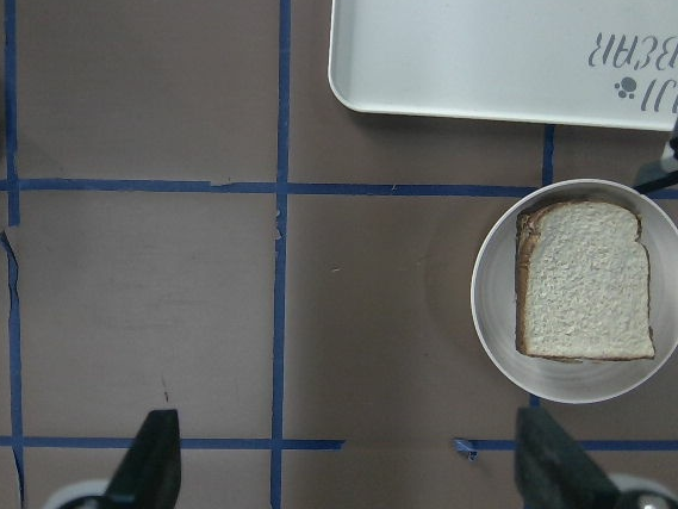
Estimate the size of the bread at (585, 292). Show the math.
Actual size ~ 13.3 cm
Edges: (585, 200), (585, 358)
Size in the image = 358 - 200 = 158 px
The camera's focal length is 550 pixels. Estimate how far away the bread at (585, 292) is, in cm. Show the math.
Distance = focal length * actual size / size in the image = 550 * 13.3 / 158 = 46.3 cm
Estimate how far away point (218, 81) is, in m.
0.49
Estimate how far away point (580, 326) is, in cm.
47.1
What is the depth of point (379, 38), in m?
0.48
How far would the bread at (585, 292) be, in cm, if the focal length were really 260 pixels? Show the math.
Distance = focal length * actual size / size in the image = 260 * 13.3 / 158 = 21.9 cm
